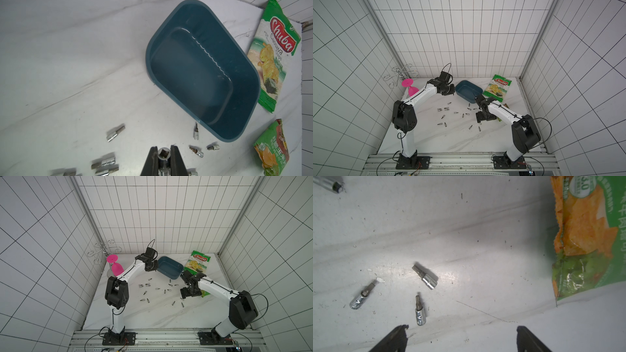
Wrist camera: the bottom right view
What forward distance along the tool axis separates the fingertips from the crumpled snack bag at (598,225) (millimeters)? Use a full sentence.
The approach-axis offset between the TCP and the crumpled snack bag at (598,225) is 57 millimeters.

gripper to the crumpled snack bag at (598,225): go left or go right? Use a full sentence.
For alignment with the crumpled snack bag at (598,225), the direction of travel is right.

